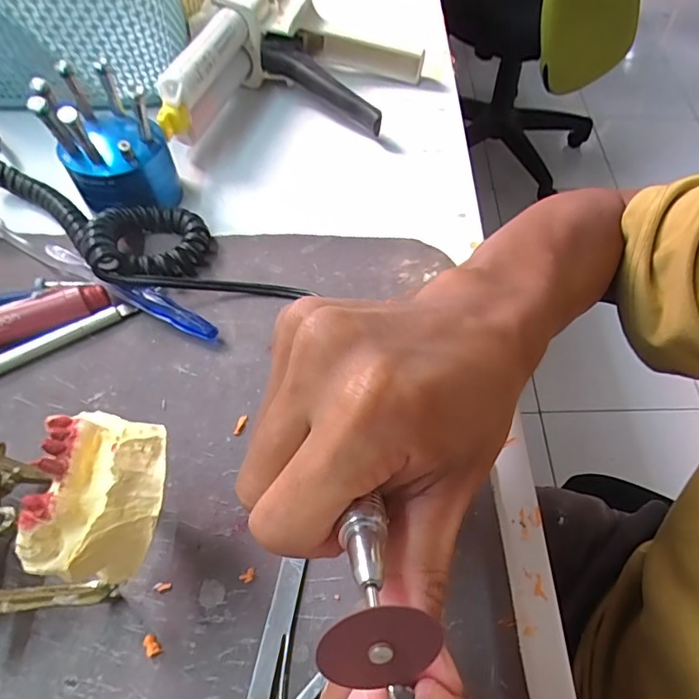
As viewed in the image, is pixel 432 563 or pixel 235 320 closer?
pixel 432 563

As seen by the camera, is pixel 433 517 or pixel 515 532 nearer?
pixel 433 517

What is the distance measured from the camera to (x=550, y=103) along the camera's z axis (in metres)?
1.60

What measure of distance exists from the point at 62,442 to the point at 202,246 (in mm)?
178

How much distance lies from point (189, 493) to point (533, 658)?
16.4cm

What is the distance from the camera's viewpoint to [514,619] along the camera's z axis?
0.635ft

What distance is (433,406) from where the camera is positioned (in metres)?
0.13

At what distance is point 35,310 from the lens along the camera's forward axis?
279 millimetres

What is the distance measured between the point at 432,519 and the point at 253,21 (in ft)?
1.25

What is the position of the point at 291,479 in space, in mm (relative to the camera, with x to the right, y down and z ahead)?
(-15, 34, 132)

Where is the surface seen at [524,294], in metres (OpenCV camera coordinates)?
(0.074, -0.022, 0.211)

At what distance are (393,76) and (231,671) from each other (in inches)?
16.72

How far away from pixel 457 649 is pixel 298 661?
0.06m

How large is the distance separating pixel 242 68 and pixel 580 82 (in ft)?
3.81

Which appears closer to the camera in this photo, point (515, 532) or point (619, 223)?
point (515, 532)

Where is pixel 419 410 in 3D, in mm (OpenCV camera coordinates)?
(19, 16, 130)

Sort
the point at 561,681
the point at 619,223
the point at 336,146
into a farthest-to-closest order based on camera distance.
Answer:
the point at 336,146 → the point at 619,223 → the point at 561,681

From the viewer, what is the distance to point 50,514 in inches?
5.99

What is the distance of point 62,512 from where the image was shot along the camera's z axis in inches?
6.04

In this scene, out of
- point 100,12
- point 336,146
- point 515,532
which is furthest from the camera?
point 336,146

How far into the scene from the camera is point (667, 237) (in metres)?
0.30

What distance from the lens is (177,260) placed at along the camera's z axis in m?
0.31

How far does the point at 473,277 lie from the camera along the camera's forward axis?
21.0cm
